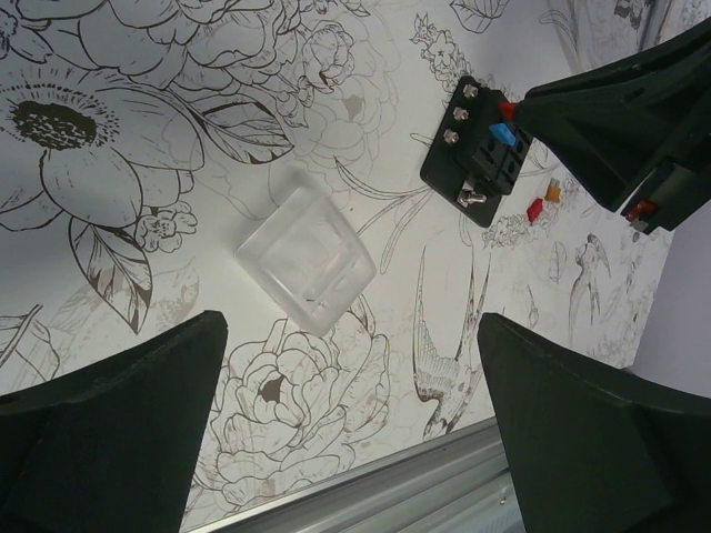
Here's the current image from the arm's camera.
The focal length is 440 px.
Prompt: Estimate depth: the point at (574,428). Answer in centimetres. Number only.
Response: 8.4

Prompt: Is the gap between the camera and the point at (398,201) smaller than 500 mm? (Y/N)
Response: Y

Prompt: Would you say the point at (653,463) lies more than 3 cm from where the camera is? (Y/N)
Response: Y

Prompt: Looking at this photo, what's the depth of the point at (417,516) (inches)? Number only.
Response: 14.4

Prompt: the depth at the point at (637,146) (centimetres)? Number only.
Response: 20.6

